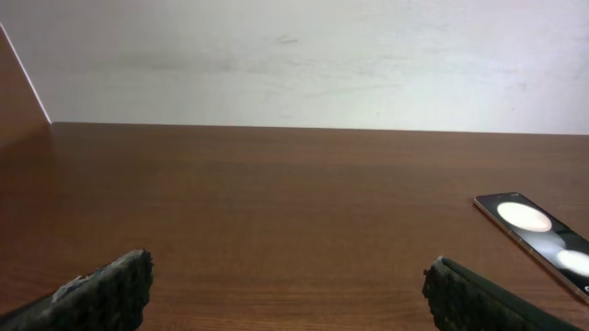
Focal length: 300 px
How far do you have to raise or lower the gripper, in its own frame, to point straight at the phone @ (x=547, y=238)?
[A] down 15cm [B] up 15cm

[A] down 15cm

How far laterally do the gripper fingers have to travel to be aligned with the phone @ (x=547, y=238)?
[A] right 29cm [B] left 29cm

[A] right 29cm

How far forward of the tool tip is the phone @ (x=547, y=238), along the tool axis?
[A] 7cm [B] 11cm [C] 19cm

[C] 19cm

